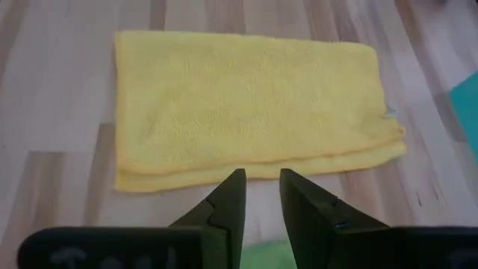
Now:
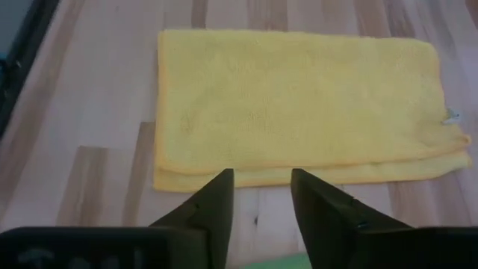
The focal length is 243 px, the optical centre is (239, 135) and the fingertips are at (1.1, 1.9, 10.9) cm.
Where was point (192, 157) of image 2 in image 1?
[155, 157]
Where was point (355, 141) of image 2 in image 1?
[309, 136]
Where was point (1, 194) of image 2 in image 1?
out of view
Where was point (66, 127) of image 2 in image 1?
[14, 132]
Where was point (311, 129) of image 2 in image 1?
[270, 127]
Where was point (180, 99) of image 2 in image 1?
[140, 101]
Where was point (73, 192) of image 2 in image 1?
[25, 197]
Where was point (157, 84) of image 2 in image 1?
[115, 86]
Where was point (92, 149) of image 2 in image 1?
[46, 154]
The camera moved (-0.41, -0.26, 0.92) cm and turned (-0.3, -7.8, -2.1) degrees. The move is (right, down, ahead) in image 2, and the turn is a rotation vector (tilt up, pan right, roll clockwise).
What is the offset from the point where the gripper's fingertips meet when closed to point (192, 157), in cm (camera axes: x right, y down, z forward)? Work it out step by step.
Match in image 1: (155, 157)
Lens distortion: small
Without the rotation = (155, 157) rotated by (0.3, 7.8, 2.1) degrees = (190, 153)
Disparity in y = 153 − 157 = -4 px, too small to triangulate
Depth ≈ 20.3 cm
Right of the camera = (x − centre x) × depth ÷ focal length = (192 − 239) × 20.3 ÷ 243 = -3.9 cm
Down from the camera = (y − centre y) × depth ÷ focal length = (157 − 135) × 20.3 ÷ 243 = 1.8 cm
From the fingertips = (right, down, depth) − fingertips = (-3.9, 1.8, 20.3) − (1.1, 1.9, 10.9) = (-5.0, -0.1, 9.4) cm
Between the fingers? no
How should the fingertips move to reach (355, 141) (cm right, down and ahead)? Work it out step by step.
Match in image 1: (309, 136)
Lens distortion: small
Without the rotation = (309, 136) rotated by (0.3, 7.8, 2.1) degrees = (346, 138)
Disparity in x = 346 − 355 = -9 px, too small to triangulate
Depth ≈ 23.3 cm
Right of the camera = (x − centre x) × depth ÷ focal length = (355 − 239) × 23.3 ÷ 243 = 11.1 cm
Down from the camera = (y − centre y) × depth ÷ focal length = (141 − 135) × 23.3 ÷ 243 = 0.6 cm
From the fingertips = (right, down, depth) − fingertips = (11.1, 0.6, 23.3) − (1.1, 1.9, 10.9) = (10.0, -1.3, 12.4) cm
Between the fingers? no
